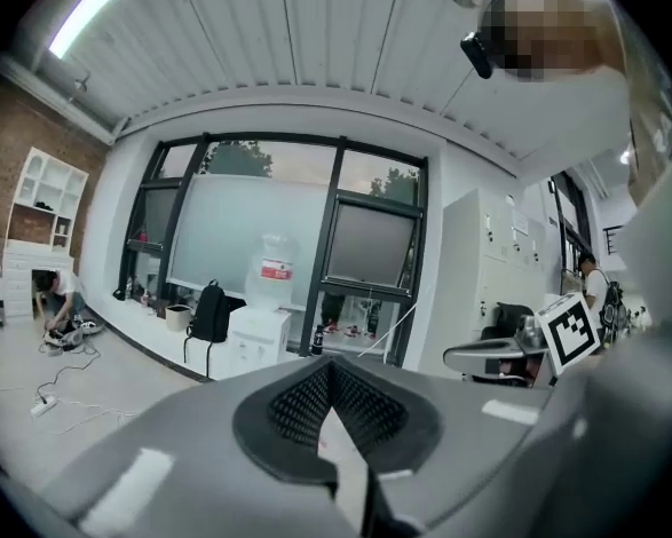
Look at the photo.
**Question:** Compute the depth of pixel (380, 334) in camera coordinates. (in feet)
**Answer:** Roughly 5.6 ft from the viewpoint.

**Question:** Which sits in front relative to the camera, pixel (403, 211) or pixel (466, 354)?
**Answer:** Pixel (466, 354) is nearer the lens.

**Question:** depth of pixel (366, 150)
(in feet)
**Answer:** Depth: 5.4 ft.

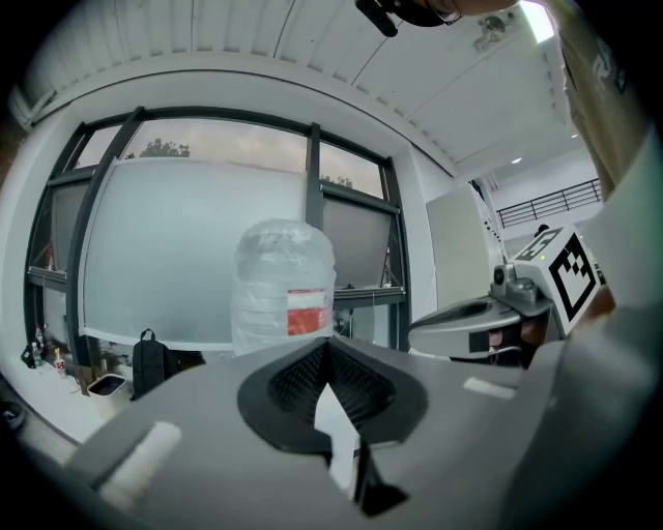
**Question:** Compute the depth of pixel (308, 300) in camera coordinates. (in feet)
**Answer:** Roughly 1.1 ft from the viewpoint.

**Question:** Which sits in front relative to the camera, pixel (365, 353) or pixel (320, 202)?
**Answer:** Pixel (365, 353) is nearer the lens.

**Question:** depth of pixel (458, 167)
(in feet)
**Answer:** Depth: 5.8 ft.

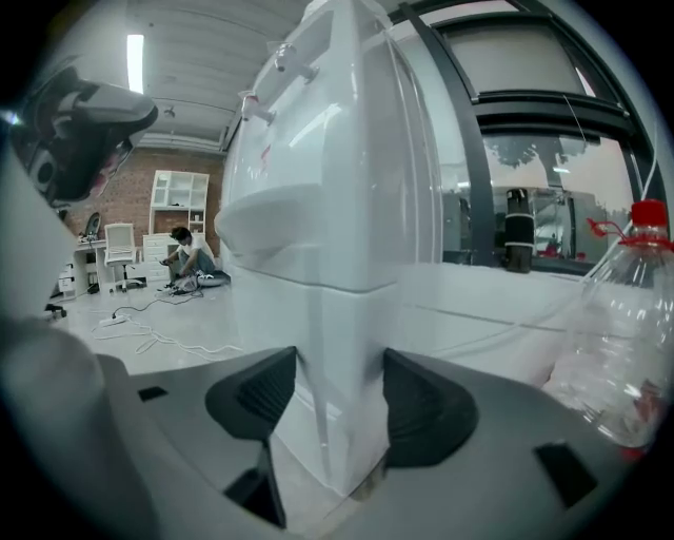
**Question:** Compute the depth of pixel (441, 141) in camera coordinates. (in feet)
**Answer:** Roughly 1.7 ft from the viewpoint.

**Question:** Which sits in front relative to the camera, pixel (196, 259) or pixel (450, 139)?
**Answer:** Pixel (450, 139) is nearer the lens.

**Question:** depth of pixel (203, 285)
(in feet)
**Answer:** Depth: 5.2 ft.

